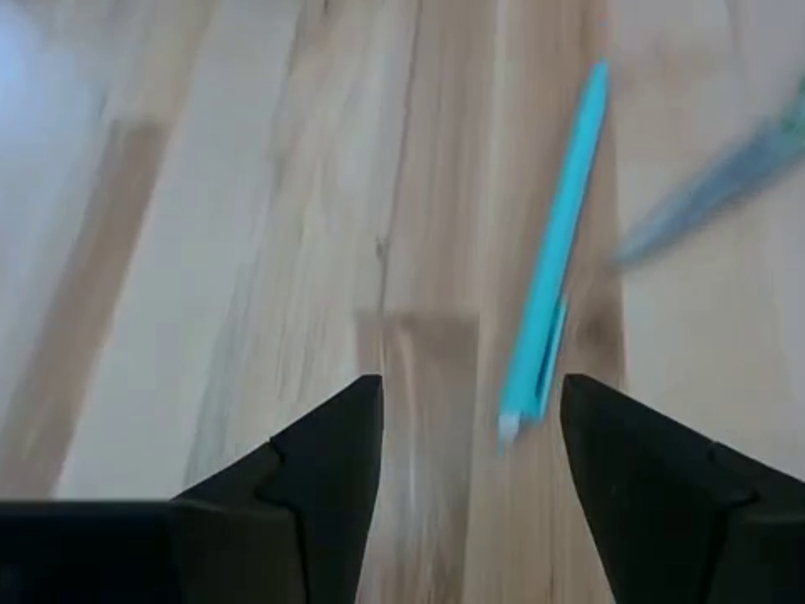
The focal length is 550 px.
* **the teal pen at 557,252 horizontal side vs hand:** Right.
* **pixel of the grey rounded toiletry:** Not in the image.
